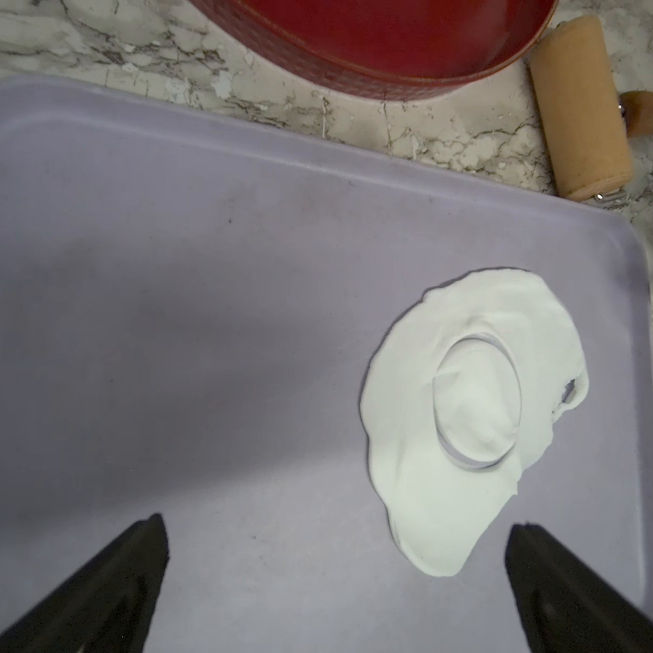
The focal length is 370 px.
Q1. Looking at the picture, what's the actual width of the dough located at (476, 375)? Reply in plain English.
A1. The dough located at (476, 375) is approximately 16.2 cm in width.

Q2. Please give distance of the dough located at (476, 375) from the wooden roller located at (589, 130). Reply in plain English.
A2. From the dough located at (476, 375) to the wooden roller located at (589, 130) it is 15.7 cm.

